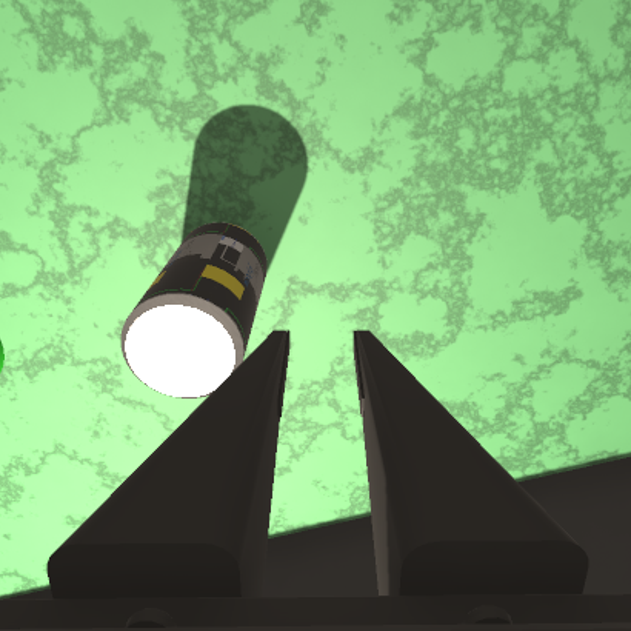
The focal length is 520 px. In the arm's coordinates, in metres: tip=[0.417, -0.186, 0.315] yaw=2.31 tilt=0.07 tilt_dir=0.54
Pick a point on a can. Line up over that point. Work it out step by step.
Can: at (197, 313)
Going straight down, the gripper lands at: (327, 151)
Offset right in the image ≈ -0.066 m
Offset up in the image ≈ -0.059 m
Image right, in the arm's axes = (cos(yaw), sin(yaw)) = (cos(2.31), sin(2.31)) = (-0.674, 0.739)
Image up, in the arm's axes = (-sin(yaw), cos(yaw)) = (-0.739, -0.674)
Move = offset right × image right + offset up × image up = -0.066 × (-0.674, 0.739) + (-0.059) × (-0.739, -0.674) = (0.088, -0.009) m
Target = tip + move = (0.417, -0.186) + (0.088, -0.009) = (0.505, -0.195) m
Distance to move = √(0.088² + (-0.009)²) = 0.088 m
Lined up before moving (within 0.02 m)? 0.088 ≥ 0.02, so no
